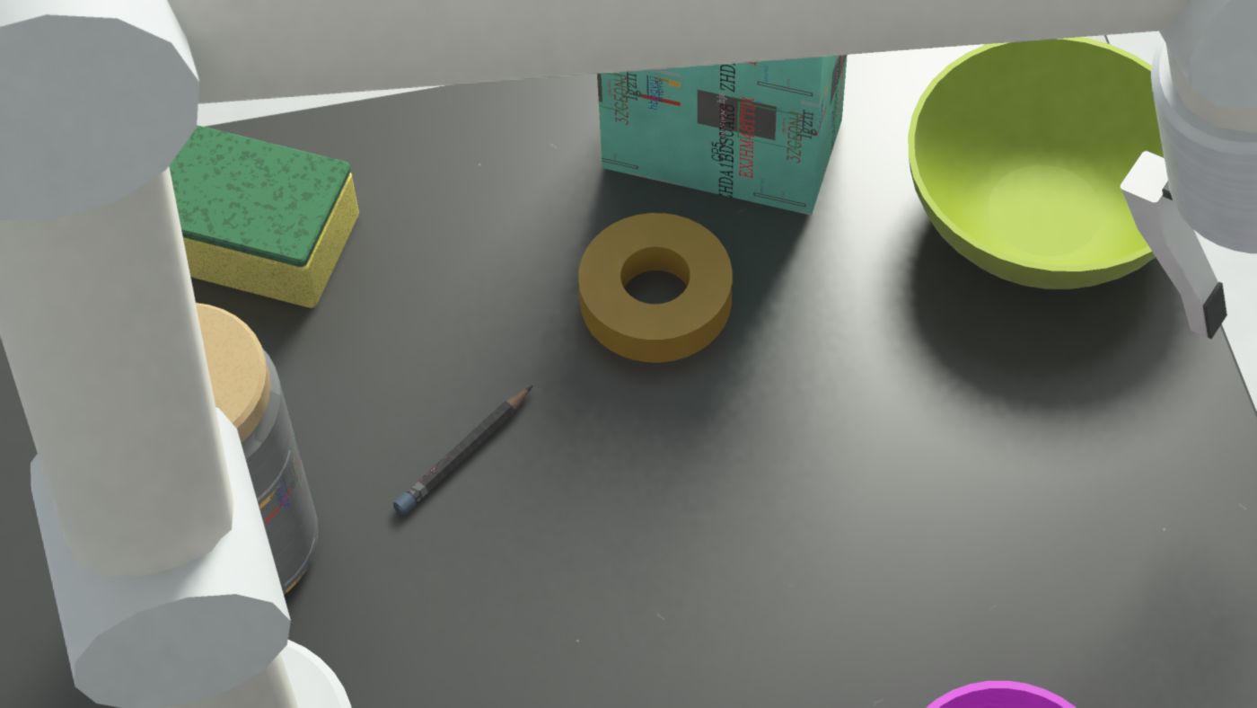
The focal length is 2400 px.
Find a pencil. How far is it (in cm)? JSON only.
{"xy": [459, 453], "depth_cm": 106.5}
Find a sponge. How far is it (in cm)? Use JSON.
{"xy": [261, 214], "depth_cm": 109.8}
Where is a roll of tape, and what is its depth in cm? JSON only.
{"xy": [659, 322], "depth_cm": 108.6}
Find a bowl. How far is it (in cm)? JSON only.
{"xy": [1037, 159], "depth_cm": 114.8}
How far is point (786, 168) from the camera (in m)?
1.11
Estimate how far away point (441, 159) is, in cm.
116.3
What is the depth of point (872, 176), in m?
1.15
